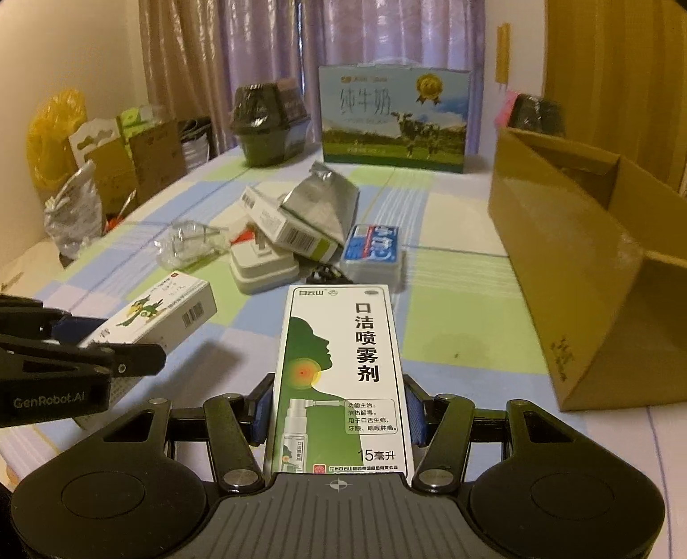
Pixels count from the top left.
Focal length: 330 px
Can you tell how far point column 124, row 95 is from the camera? 133.7 centimetres.
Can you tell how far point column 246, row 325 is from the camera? 27.2 centimetres.
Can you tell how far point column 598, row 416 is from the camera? 17.5 centimetres.
